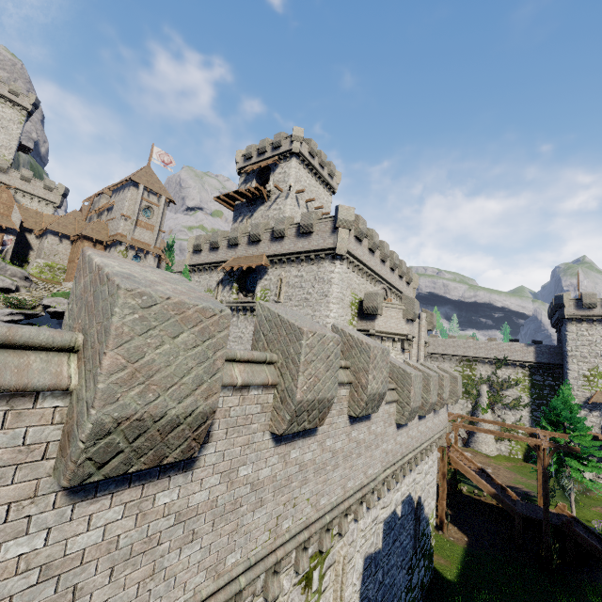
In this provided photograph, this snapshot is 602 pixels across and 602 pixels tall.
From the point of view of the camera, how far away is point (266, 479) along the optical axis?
16.6ft

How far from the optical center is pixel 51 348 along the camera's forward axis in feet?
9.03

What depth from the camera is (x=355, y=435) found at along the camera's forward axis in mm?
7855

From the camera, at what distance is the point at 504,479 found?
113 feet

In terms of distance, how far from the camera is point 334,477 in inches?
274

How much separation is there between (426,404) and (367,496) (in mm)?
5440

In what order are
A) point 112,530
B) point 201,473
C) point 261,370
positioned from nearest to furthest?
point 112,530, point 201,473, point 261,370

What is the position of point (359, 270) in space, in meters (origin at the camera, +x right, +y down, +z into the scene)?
(5.24, -2.72, 26.83)

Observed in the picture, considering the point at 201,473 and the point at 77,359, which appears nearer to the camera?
the point at 77,359

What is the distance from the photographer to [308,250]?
83.6 ft

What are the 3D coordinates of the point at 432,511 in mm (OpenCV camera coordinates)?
(7581, 12146, 17391)

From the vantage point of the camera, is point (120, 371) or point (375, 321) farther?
point (375, 321)

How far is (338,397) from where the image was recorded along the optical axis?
7113mm

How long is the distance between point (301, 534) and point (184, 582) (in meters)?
2.94

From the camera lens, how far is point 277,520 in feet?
17.3

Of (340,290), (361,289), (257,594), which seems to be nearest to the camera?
(257,594)

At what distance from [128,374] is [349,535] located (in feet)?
29.5

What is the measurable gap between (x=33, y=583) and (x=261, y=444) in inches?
114

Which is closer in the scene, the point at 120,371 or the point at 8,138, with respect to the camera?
the point at 120,371

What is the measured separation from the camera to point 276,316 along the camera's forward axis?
5.54 m

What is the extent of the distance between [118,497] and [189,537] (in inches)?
50.4

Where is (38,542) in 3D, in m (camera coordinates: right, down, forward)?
(-2.30, 2.11, 2.64)

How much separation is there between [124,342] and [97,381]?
0.38 meters
